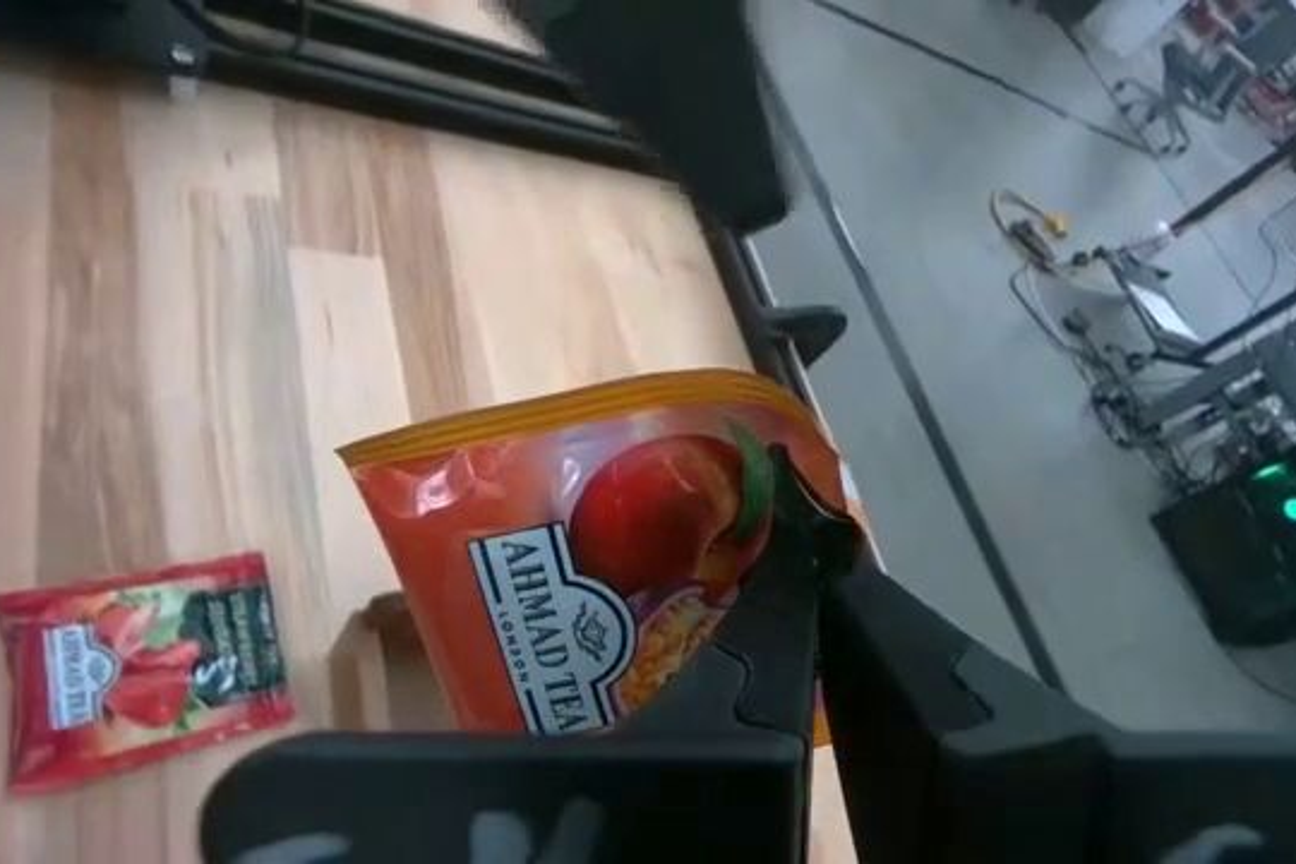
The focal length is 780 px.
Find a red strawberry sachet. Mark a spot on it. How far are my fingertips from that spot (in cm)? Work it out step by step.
Where the fingertips would meet: pixel (815, 568), depth ≈ 10.9 cm
Red strawberry sachet: pixel (142, 651), depth ≈ 26.3 cm
Ahead = object depth − fingertip depth = 26.3 − 10.9 = 15.4 cm
Right of the fingertips ≈ -21.3 cm
Down from the fingertips ≈ 5.5 cm
Total distance = √(ahead² + right² + down²) = √(15.4² + (-21.3)² + 5.5²) = 26.9 cm
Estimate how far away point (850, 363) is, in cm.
207.9
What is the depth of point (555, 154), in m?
0.517
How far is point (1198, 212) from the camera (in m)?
3.395
